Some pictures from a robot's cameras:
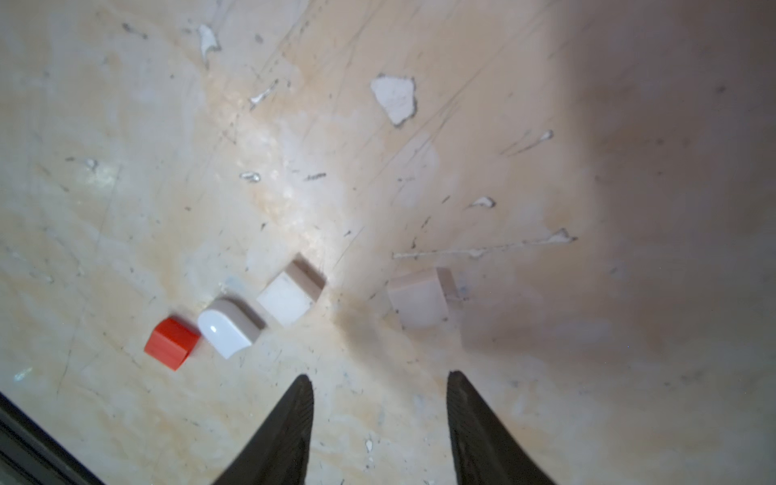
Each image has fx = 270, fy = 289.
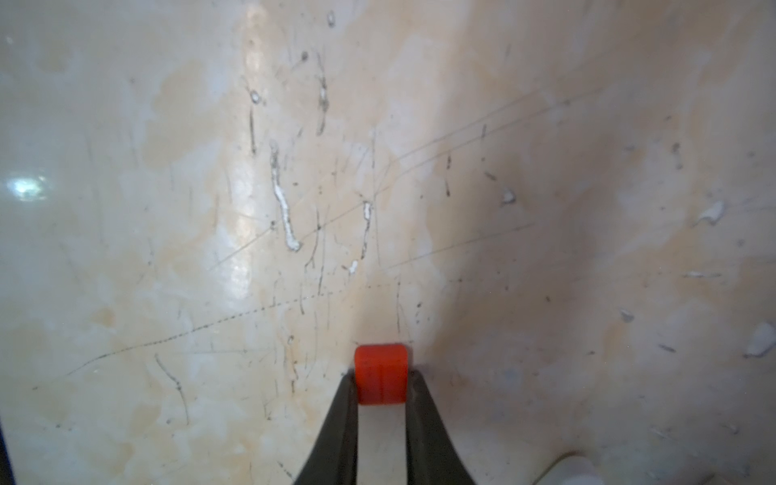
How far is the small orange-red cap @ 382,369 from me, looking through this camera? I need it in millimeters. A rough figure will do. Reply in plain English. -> The depth is 89 millimeters.
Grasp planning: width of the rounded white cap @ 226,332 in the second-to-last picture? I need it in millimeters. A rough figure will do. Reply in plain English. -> I'd say 21 millimeters.
